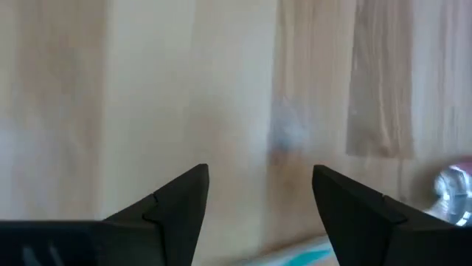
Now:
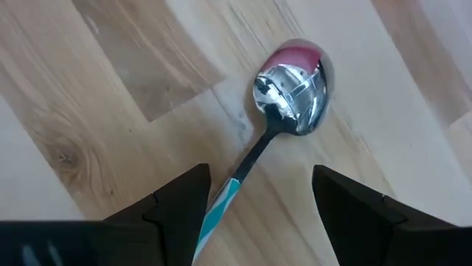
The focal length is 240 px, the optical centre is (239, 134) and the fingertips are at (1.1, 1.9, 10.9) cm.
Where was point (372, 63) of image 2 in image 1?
out of view
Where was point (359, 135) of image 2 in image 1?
out of view
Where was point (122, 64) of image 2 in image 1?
[356, 106]
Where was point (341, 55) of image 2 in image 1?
out of view
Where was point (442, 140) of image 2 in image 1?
out of view
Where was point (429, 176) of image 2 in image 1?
out of view
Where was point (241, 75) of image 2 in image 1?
[426, 163]
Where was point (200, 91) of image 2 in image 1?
[392, 157]
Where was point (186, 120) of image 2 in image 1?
[369, 169]
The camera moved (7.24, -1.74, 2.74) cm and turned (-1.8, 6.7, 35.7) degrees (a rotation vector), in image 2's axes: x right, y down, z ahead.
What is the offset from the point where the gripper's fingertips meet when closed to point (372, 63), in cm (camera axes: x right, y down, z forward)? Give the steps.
In image 1: out of view, so can't triangulate
Depth: about 12.1 cm
Right of the camera = (x - centre x) * depth / focal length = (372 - 239) * 12.1 / 240 = 6.7 cm
Down from the camera = (y - centre y) * depth / focal length = (63 - 134) * 12.1 / 240 = -3.6 cm
From the fingertips = (right, down, depth) - fingertips = (6.7, -3.6, 12.1) - (1.1, 1.9, 10.9) = (5.6, -5.5, 1.2) cm
Between the fingers? no
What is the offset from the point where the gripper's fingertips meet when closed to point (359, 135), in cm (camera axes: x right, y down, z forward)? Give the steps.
In image 1: out of view, so can't triangulate
Depth: about 11.9 cm
Right of the camera = (x - centre x) * depth / focal length = (359 - 239) * 11.9 / 240 = 6.0 cm
Down from the camera = (y - centre y) * depth / focal length = (135 - 134) * 11.9 / 240 = 0.0 cm
From the fingertips = (right, down, depth) - fingertips = (6.0, 0.0, 11.9) - (1.1, 1.9, 10.9) = (4.9, -1.9, 1.0) cm
Between the fingers? no
